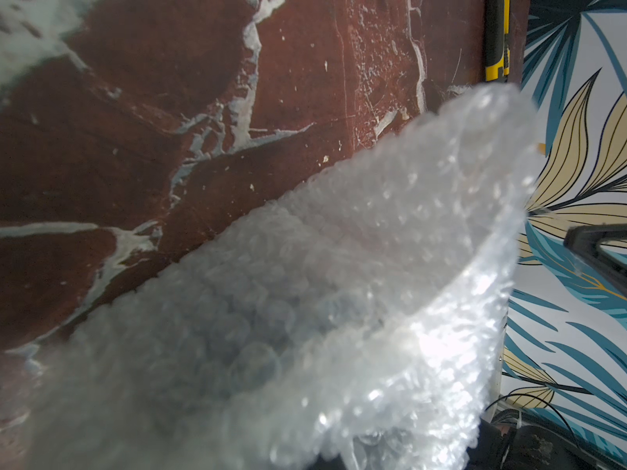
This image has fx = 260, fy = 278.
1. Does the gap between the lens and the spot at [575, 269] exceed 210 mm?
Yes
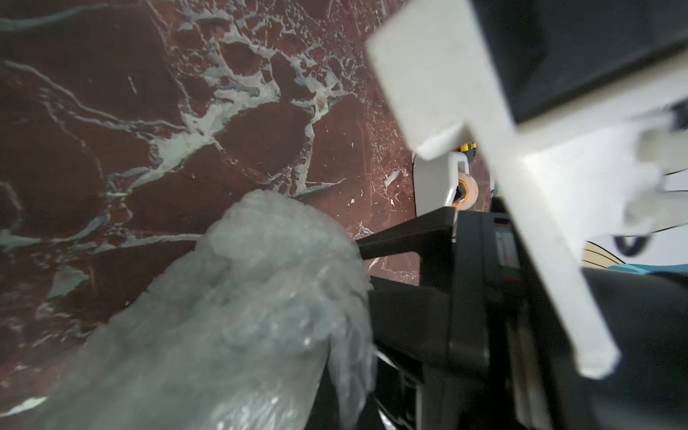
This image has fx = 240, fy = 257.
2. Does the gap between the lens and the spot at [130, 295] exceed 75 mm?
Yes
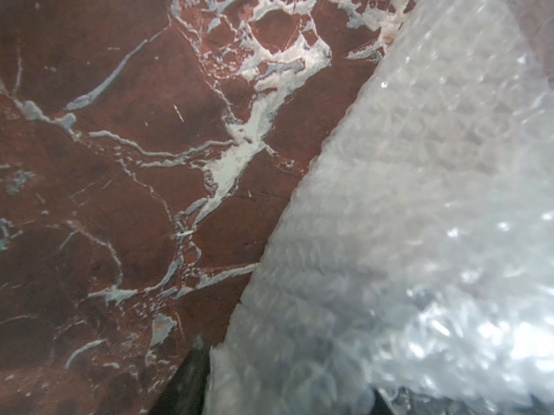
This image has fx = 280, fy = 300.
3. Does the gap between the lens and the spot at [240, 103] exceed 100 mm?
Yes
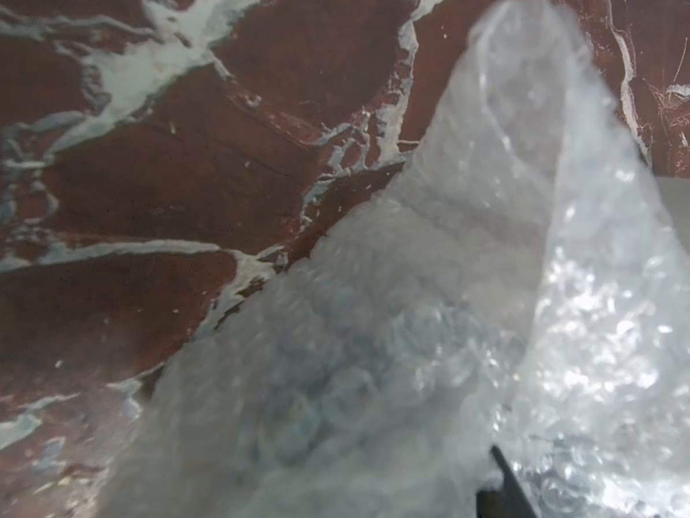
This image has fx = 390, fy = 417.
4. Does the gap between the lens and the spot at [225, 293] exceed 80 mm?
Yes
